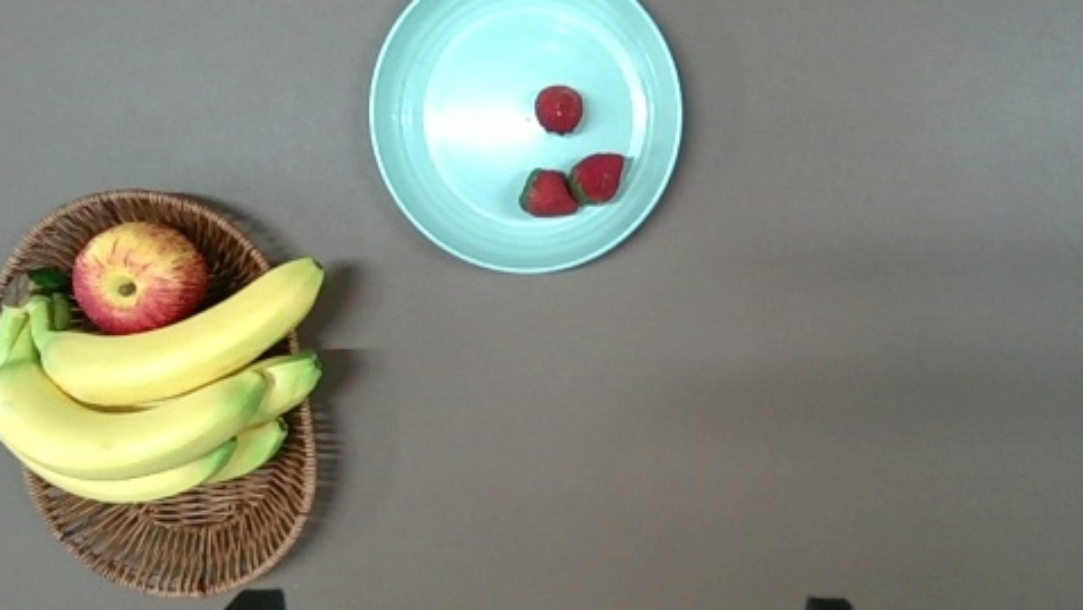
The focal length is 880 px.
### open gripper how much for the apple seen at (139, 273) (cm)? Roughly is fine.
8 centimeters.

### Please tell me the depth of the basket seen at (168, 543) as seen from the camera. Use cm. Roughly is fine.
61 centimeters.

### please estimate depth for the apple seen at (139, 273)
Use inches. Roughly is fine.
21 inches.

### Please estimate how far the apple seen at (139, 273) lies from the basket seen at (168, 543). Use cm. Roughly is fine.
21 centimeters.

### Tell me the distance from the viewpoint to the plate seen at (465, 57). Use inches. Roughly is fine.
22 inches.

